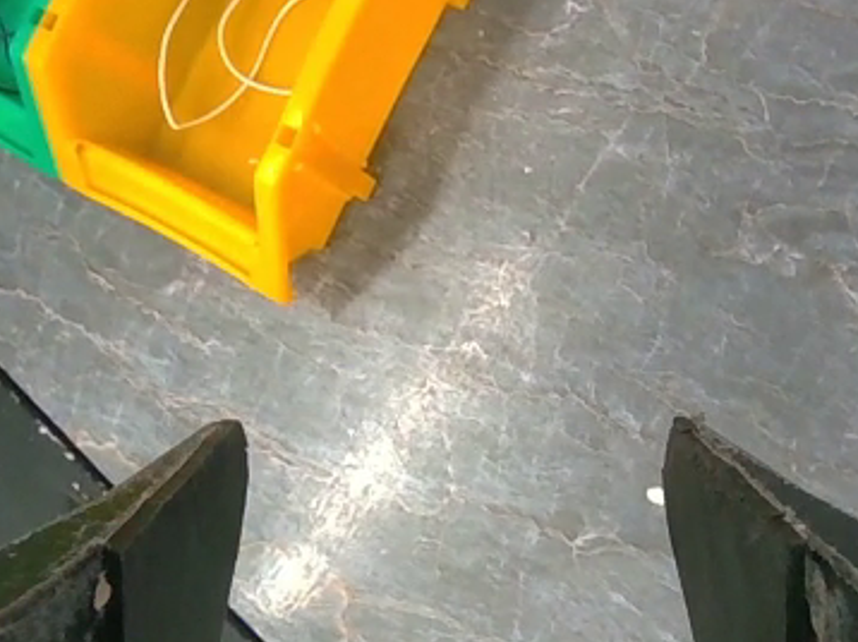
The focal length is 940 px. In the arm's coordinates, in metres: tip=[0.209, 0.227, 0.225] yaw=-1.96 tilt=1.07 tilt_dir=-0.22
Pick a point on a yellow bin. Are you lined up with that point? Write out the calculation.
Yellow bin: at (355, 61)
Where the gripper would land, going straight down: (622, 465)
Offset right in the picture ≈ -0.081 m
Offset up in the picture ≈ 0.143 m
Picture right, in the arm's axes = (cos(yaw), sin(yaw)) = (cos(-1.96), sin(-1.96)) = (-0.379, -0.925)
Picture up, in the arm's axes = (-sin(yaw), cos(yaw)) = (0.925, -0.379)
Move = offset right × picture right + offset up × picture up = -0.081 × (-0.379, -0.925) + 0.143 × (0.925, -0.379) = (0.163, 0.021) m
Target = tip + move = (0.209, 0.227) + (0.163, 0.021) = (0.372, 0.248) m
Length of the move = √(0.163² + 0.021²) = 0.164 m
Lined up (within 0.02 m)? 0.164 ≥ 0.02, so no
